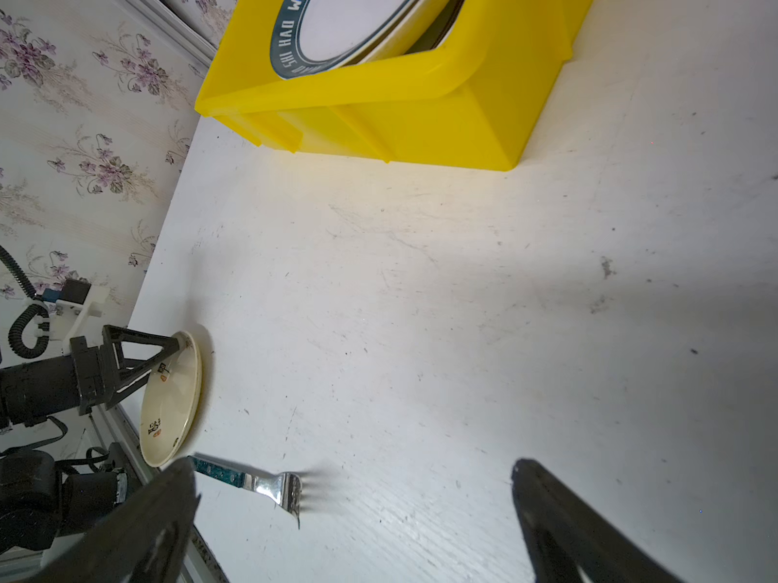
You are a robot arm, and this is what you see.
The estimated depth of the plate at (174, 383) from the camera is 43.1 cm.
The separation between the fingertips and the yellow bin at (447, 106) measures 15.7 cm.
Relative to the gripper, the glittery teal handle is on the left.
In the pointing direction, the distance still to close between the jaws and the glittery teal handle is 13.6 cm.
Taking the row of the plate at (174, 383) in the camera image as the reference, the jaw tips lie below it.
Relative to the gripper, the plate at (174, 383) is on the left.
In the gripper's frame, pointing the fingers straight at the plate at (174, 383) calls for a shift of 22.9 cm left and 21.1 cm down.
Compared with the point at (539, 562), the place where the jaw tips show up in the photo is higher.
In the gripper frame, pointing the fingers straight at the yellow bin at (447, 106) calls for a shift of 4.9 cm right and 9.0 cm up.
